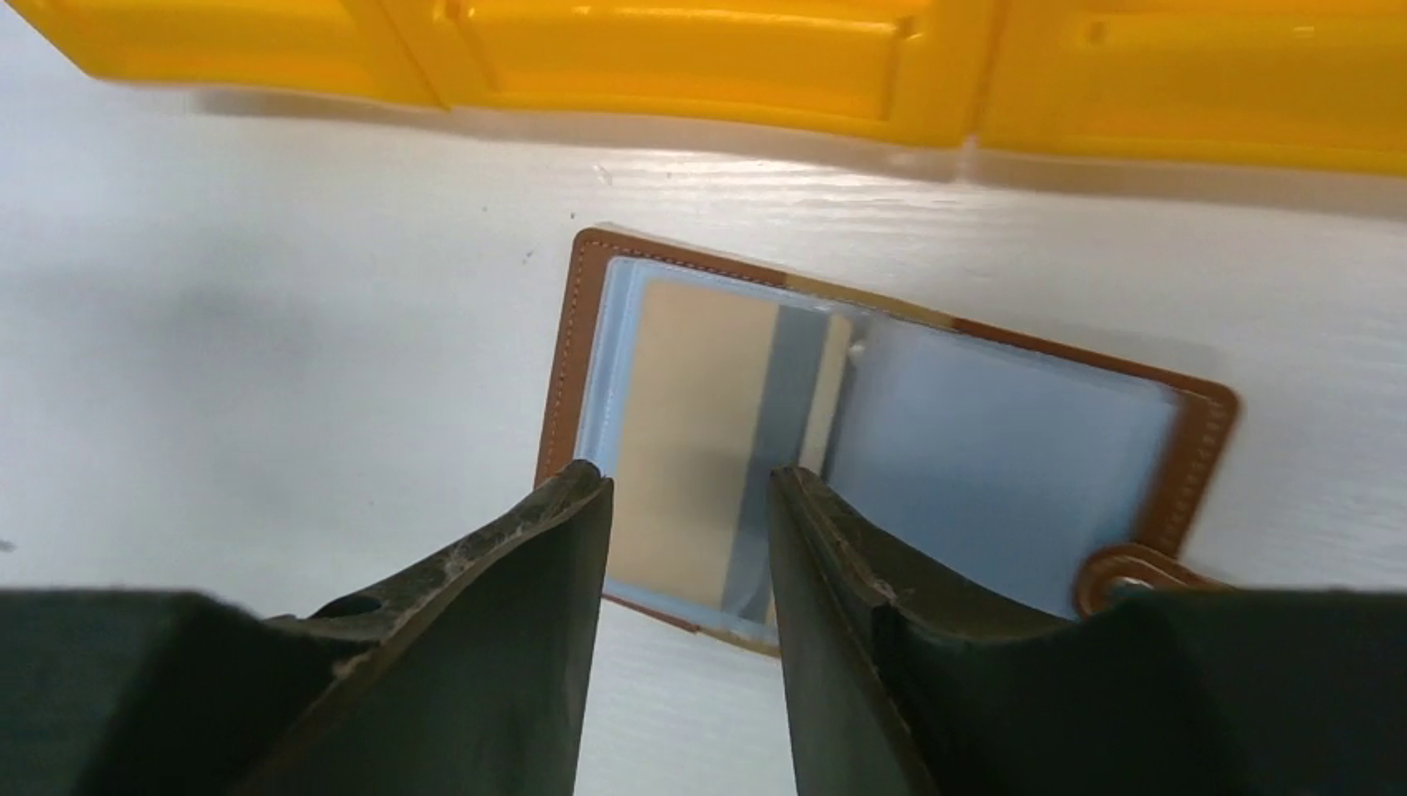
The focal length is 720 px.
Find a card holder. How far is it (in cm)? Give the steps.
Pixel: (1022, 448)
Endpoints: (547, 404), (1175, 556)
Apparent size = sqrt((1175 - 547)^2 + (556 - 404)^2) = 646 px
Physical size: about 16.0 cm
Depth = focal length * physical size / apparent size = 720 * 16.0 / 646 = 17.8 cm
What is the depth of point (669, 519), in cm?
19.6
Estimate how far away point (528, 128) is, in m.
0.20
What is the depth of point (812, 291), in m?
0.18
